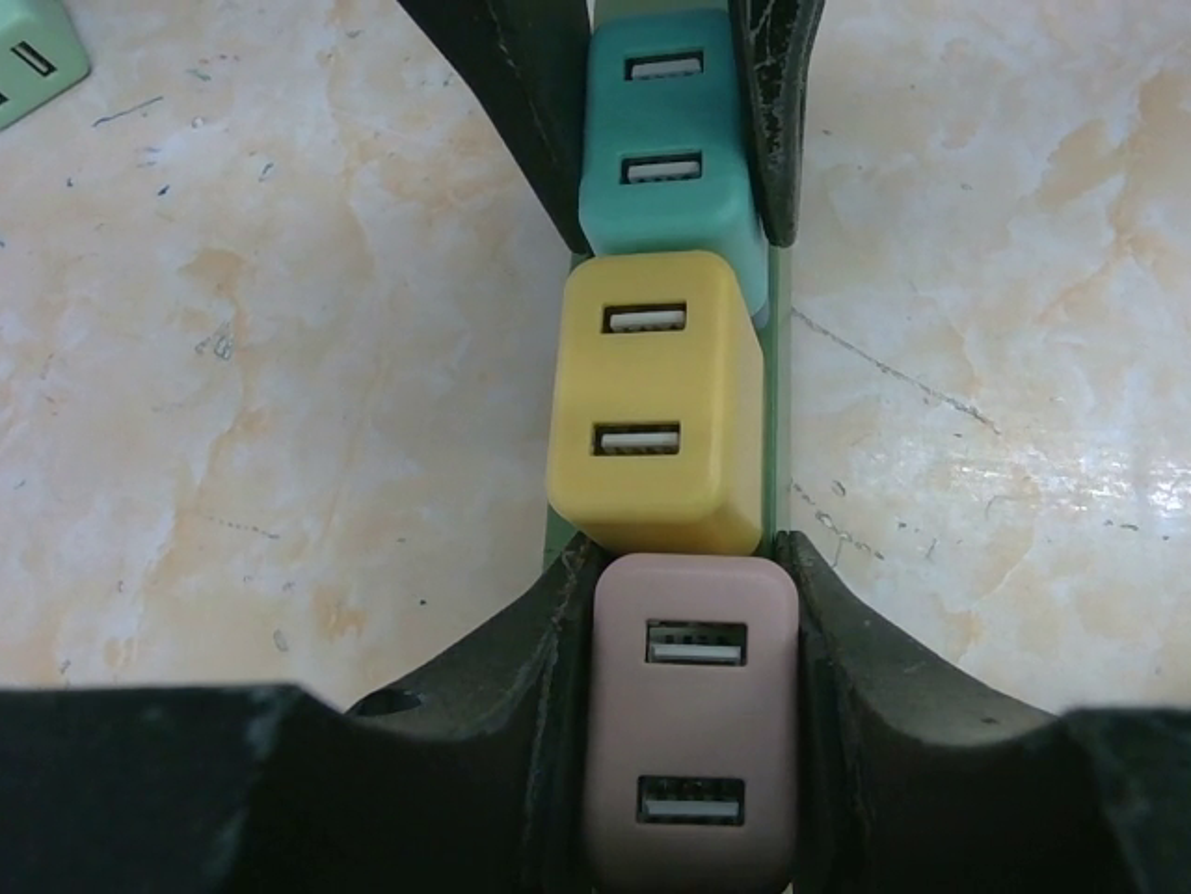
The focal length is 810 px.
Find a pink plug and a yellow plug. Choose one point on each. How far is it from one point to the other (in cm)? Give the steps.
Pink plug: at (693, 716), depth: about 9.5 cm
Yellow plug: at (657, 399), depth: about 10.8 cm
Offset across the image: about 3.9 cm
Depth offset = 10.8 - 9.5 = 1.3 cm
Distance = sqrt(offset across the image^2 + depth offset^2) = sqrt(3.9^2 + 1.3^2) = 4.1 cm
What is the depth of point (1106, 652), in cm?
16.5
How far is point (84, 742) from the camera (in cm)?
3.3
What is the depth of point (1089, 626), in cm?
16.7
